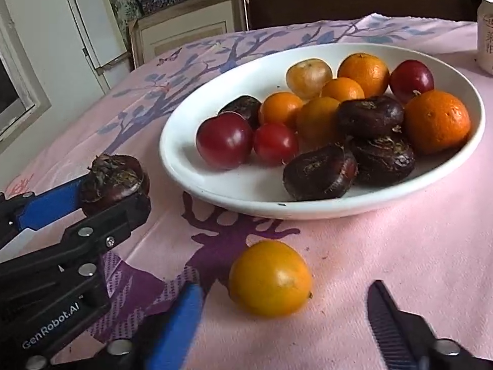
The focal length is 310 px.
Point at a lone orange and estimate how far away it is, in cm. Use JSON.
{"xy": [270, 279], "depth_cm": 13.0}
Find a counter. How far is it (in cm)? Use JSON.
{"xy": [485, 266], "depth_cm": 13.6}
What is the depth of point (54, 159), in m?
0.348
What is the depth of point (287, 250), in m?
0.140
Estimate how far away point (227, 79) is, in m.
0.306
